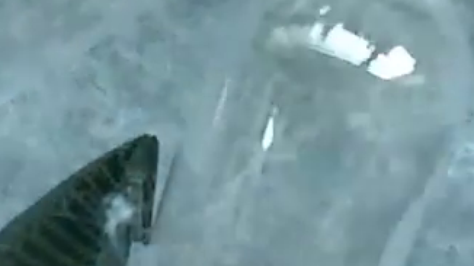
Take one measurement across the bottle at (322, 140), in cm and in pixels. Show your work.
True span ~ 4.3 cm
Opposite edges: (222, 95), (426, 187)
Span in the image = sqrt((426 - 222)**2 + (187 - 95)**2) = 224 px
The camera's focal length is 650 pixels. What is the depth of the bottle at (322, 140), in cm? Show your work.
Distance from the camera = focal length * true span / span in the image = 650 * 4.3 / 224 = 12.5 cm
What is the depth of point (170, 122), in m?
0.132
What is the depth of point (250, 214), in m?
0.132
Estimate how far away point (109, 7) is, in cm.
12.9
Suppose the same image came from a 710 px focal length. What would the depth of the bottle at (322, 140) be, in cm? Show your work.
Distance from the camera = focal length * true span / span in the image = 710 * 4.3 / 224 = 13.6 cm
